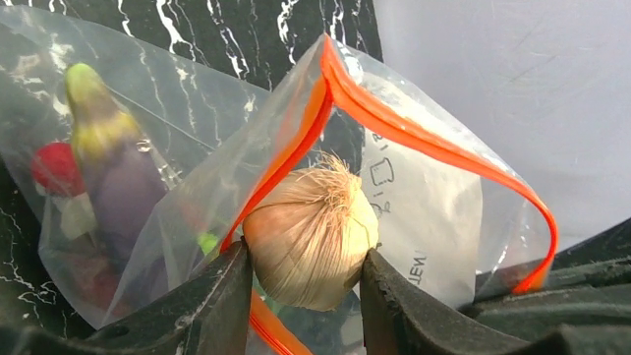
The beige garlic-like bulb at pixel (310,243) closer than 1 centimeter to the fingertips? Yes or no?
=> No
